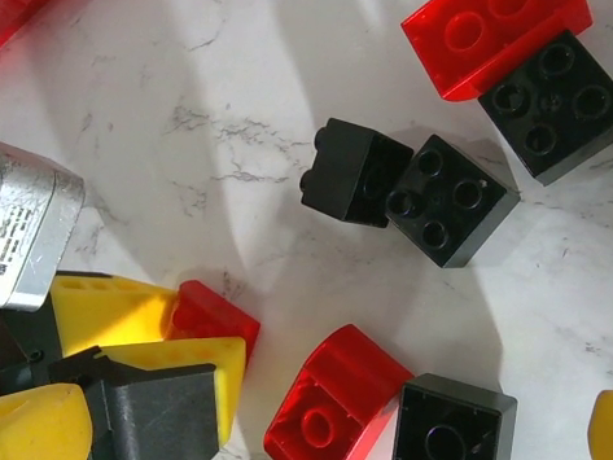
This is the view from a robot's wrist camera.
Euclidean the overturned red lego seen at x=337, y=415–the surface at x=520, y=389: 6.2 cm
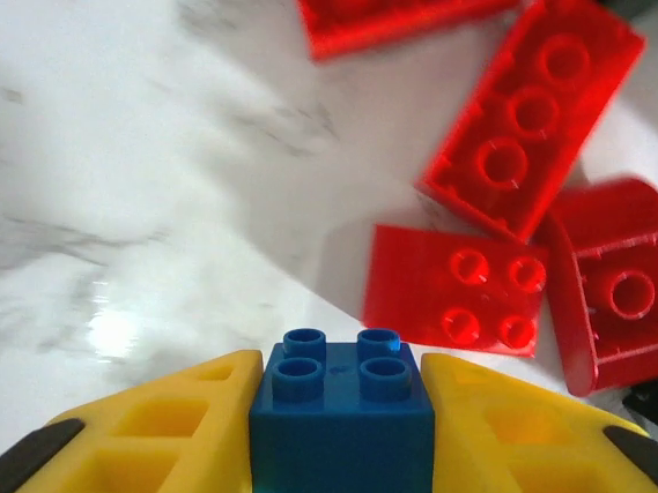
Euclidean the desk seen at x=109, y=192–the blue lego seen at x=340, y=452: 10.7 cm
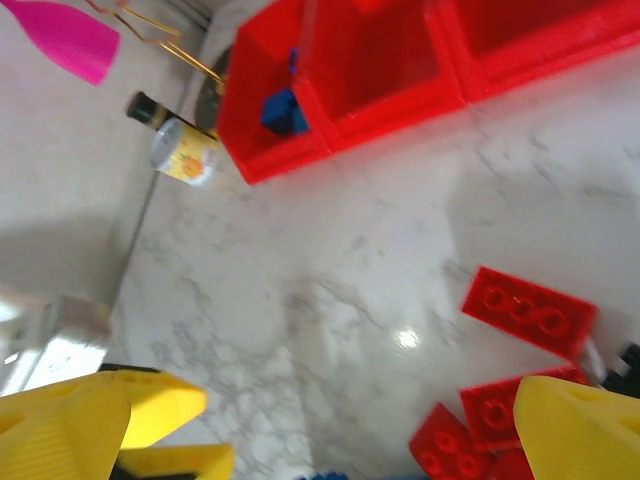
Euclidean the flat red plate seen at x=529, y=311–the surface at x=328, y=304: 16.5 cm
